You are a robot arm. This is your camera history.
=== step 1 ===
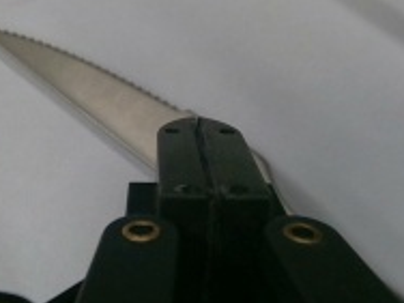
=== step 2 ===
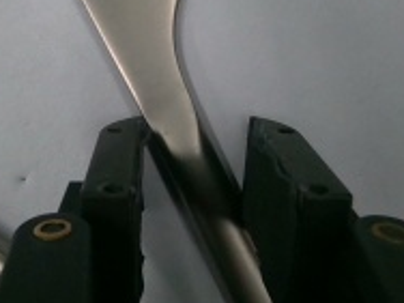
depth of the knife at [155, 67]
9.2 centimetres.
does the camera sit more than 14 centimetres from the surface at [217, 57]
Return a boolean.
False
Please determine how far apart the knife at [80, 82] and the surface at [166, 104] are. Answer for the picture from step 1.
2.9 centimetres.
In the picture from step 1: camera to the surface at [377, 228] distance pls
11.7 centimetres.
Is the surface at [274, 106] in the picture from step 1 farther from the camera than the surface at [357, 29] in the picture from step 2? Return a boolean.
True
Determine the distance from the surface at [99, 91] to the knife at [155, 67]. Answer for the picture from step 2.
1.2 centimetres.
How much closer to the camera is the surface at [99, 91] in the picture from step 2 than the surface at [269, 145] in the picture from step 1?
3.3 centimetres.
